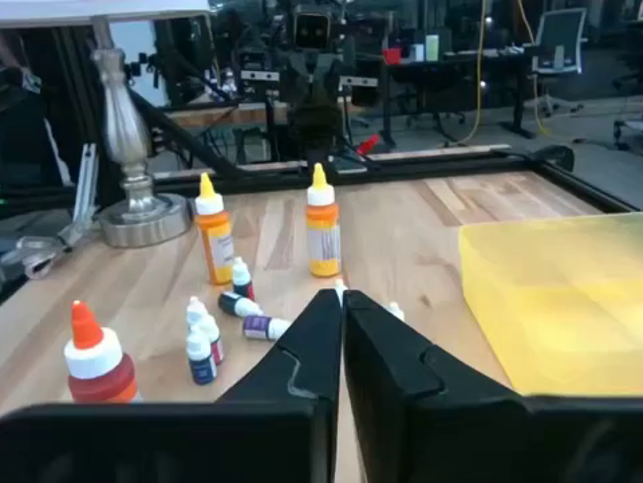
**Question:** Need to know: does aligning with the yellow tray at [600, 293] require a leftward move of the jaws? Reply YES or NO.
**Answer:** NO.

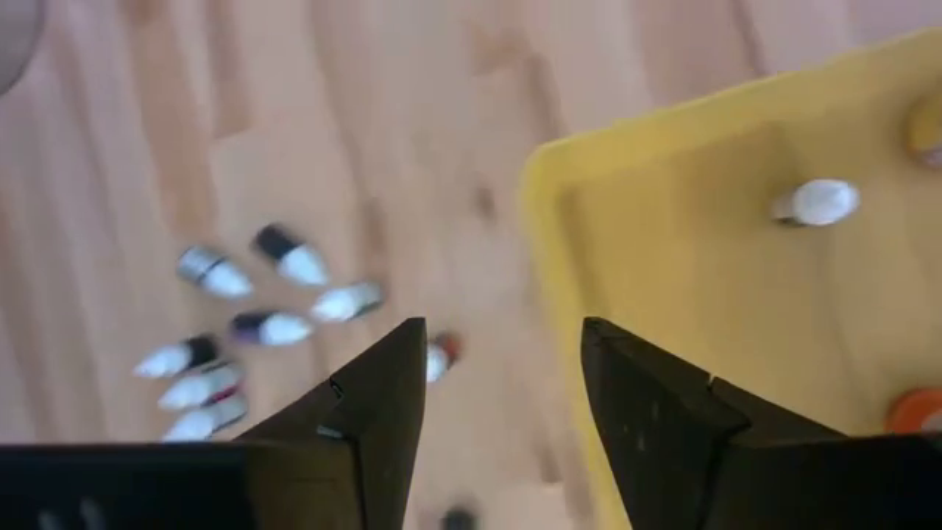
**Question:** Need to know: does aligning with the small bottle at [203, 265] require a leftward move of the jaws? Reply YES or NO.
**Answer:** YES.

